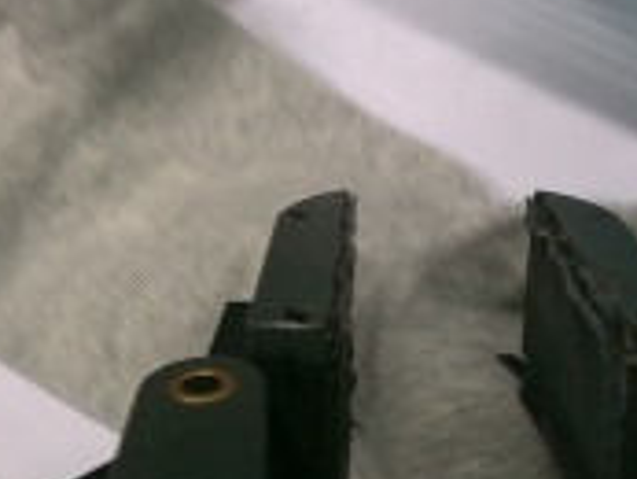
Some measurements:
> Work out whether the spot at column 31, row 182 or the spot at column 513, row 436 is the more distant one.
the spot at column 31, row 182
> the spot at column 392, row 285 further than 60 mm from cam
yes
> Let me know the depth of the spot at column 322, row 245. [millimeters] A rough figure will do.
86 mm
> Quick one: depth of the spot at column 594, row 75 (millimeters)? A rough figure will do.
139 mm
> What's the camera's distance to the spot at column 60, row 421 (millimeters)? A rough figure will do.
130 mm
> Calculate the distance from the spot at column 60, row 421 to the spot at column 322, row 245. [millimeters] A rough figure will do.
66 mm
